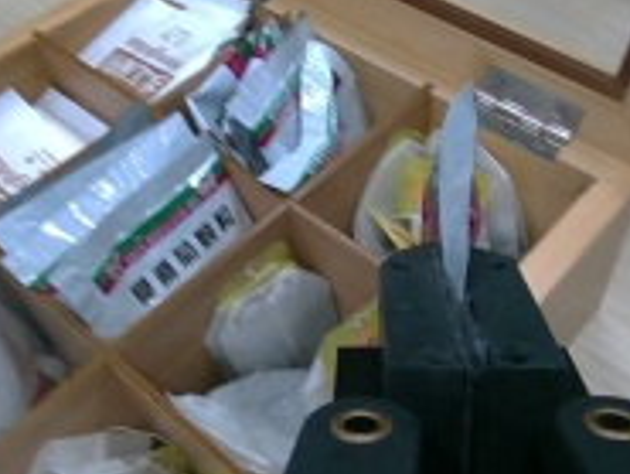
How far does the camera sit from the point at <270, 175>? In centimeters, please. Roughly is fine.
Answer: Estimated at 23 cm.
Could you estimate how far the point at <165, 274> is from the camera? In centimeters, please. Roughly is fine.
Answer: I'd say 23 cm.
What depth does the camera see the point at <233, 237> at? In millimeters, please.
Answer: It's 242 mm away.
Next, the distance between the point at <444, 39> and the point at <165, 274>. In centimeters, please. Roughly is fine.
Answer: My estimate is 13 cm.
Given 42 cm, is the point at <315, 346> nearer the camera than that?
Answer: yep
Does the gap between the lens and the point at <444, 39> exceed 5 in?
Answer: yep
